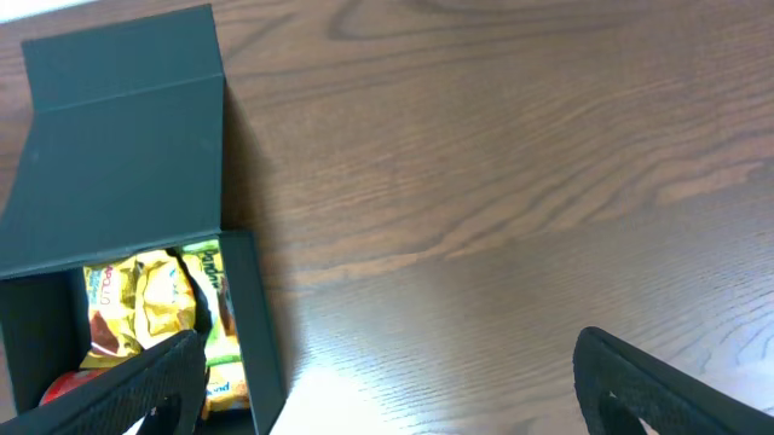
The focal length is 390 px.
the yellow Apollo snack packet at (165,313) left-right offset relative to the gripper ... Left by 20.4 cm
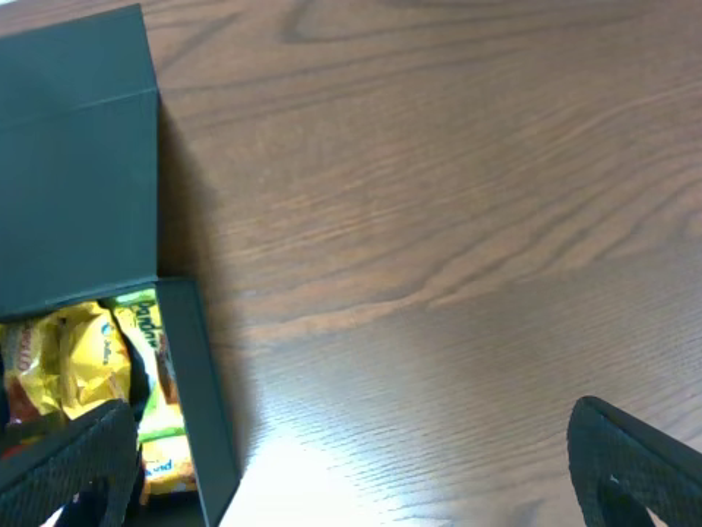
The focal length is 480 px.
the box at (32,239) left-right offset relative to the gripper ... Left by 23.3 cm
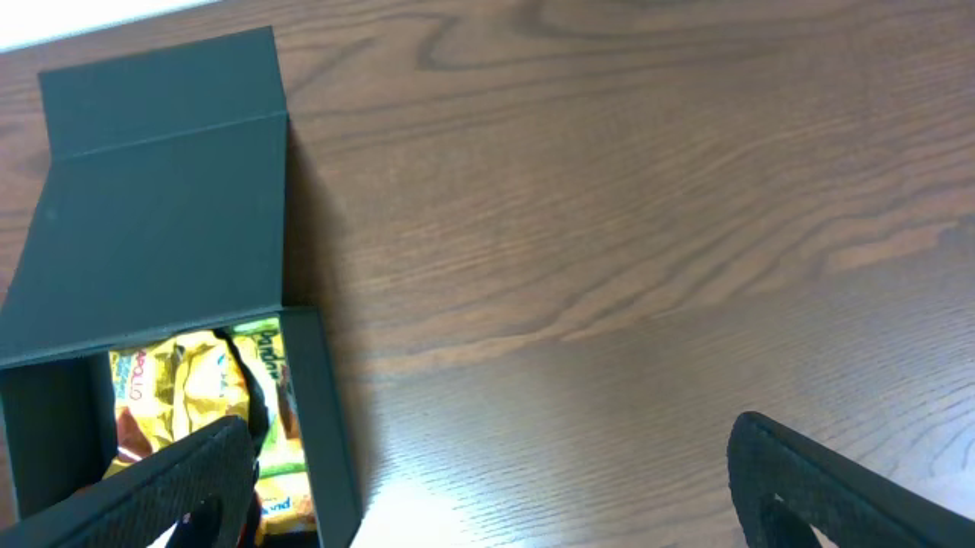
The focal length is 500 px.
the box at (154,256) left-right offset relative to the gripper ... Left by 23.8 cm
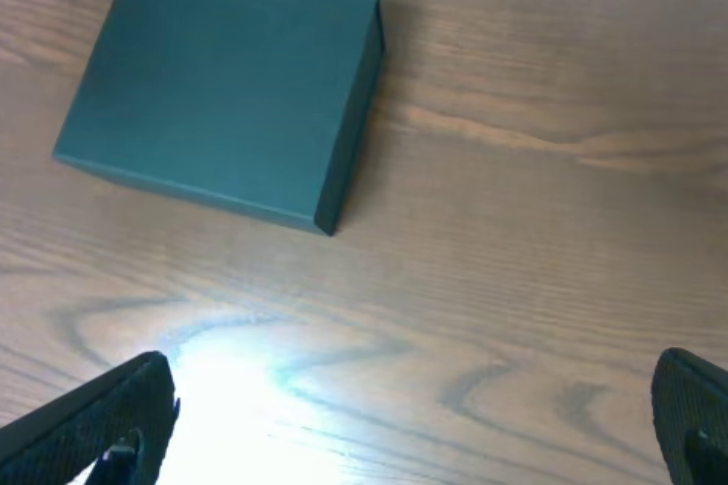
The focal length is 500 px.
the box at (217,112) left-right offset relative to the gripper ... Left by 13.8 cm
